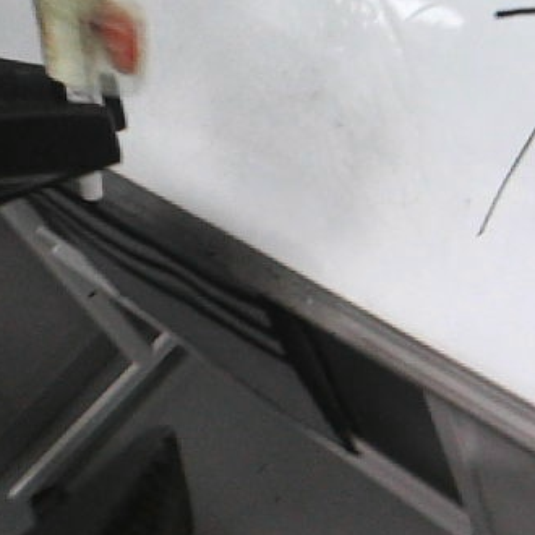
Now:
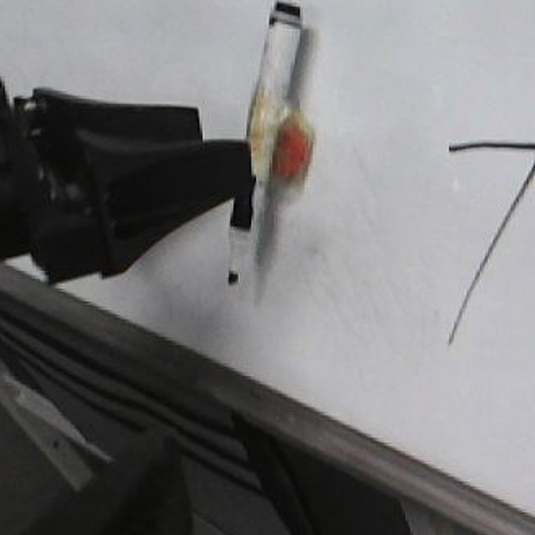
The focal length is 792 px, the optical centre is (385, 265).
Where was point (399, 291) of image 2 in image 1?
[429, 174]
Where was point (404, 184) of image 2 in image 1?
[441, 54]
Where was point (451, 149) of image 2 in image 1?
[498, 15]
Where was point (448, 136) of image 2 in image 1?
[496, 0]
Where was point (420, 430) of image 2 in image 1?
[443, 321]
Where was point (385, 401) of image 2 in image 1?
[407, 289]
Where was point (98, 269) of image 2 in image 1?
moved
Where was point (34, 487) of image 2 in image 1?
[71, 333]
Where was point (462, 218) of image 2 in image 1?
[503, 97]
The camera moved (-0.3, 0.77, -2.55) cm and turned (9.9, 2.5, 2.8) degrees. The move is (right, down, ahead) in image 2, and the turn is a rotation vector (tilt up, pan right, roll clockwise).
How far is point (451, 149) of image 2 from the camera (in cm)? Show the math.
Match in image 1: (498, 15)
Lens distortion: small
With the camera's turn undone = (498, 15) rotated by (-9.9, -2.5, -2.8) degrees = (451, 156)
Parallax in y = 156 - 149 = 7 px, too small to triangulate
Estimated depth: about 35.0 cm
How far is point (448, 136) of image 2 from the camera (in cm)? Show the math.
Match in image 1: (496, 0)
Lens distortion: small
With the camera's turn undone = (496, 0) rotated by (-9.9, -2.5, -2.8) degrees = (448, 142)
Parallax in y = 142 - 136 = 6 px, too small to triangulate
Estimated depth: about 35.1 cm
